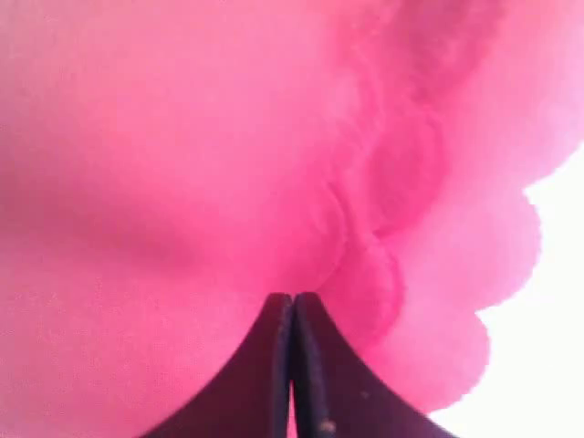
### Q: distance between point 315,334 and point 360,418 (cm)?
2.8 cm

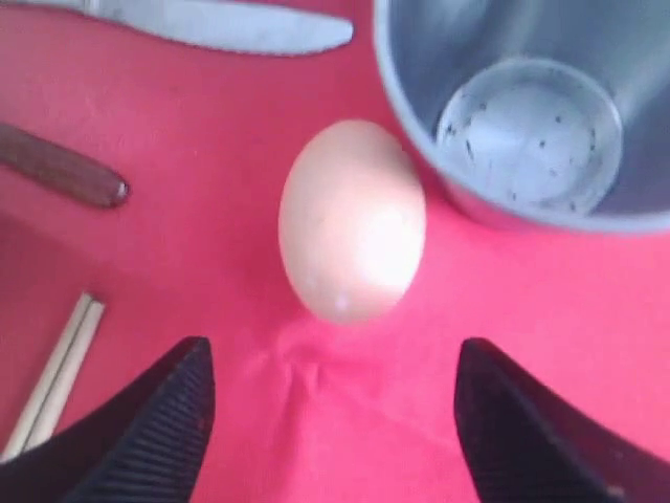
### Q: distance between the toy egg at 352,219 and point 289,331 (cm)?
5.3 cm

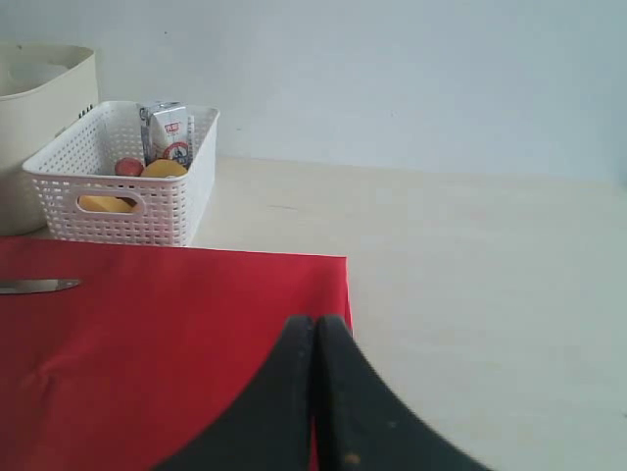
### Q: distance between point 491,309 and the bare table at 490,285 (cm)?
3.8 cm

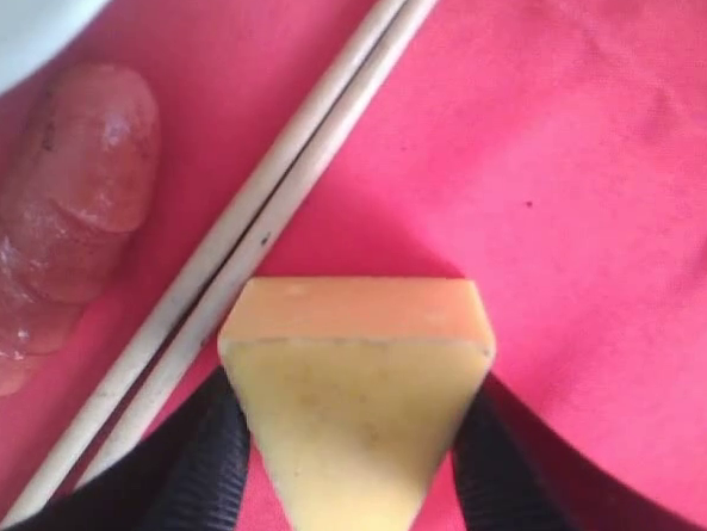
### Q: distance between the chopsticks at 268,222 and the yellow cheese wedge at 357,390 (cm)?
4.7 cm

